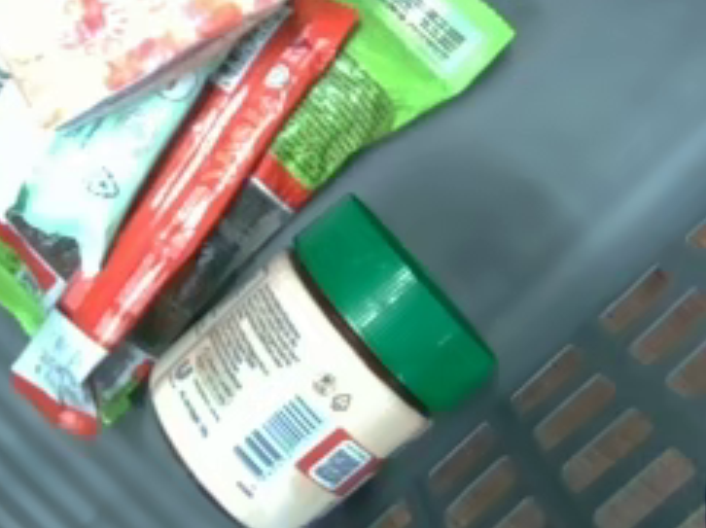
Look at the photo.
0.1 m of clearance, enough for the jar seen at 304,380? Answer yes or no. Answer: Yes.
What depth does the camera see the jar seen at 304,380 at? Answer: The jar seen at 304,380 sits 25.2 cm from the camera.
